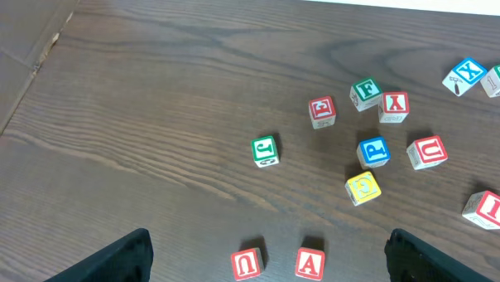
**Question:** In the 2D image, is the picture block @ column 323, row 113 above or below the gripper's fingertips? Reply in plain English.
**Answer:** The picture block @ column 323, row 113 appears above the gripper's fingertips in the 2D image.

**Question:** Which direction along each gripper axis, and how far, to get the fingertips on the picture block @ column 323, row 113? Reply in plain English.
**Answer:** It's 74 millimeters right, 41 millimeters down and 269 millimeters forward.

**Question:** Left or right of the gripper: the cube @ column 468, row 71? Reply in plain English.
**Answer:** From what I can see, right.

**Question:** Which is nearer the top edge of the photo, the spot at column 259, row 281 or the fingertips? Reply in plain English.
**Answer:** The fingertips are nearer the top of the photo than the spot at column 259, row 281.

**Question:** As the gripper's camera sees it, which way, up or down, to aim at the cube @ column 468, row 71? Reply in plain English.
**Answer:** Up.

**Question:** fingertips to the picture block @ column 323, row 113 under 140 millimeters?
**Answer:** No

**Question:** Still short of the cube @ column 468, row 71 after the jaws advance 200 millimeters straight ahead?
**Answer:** Yes

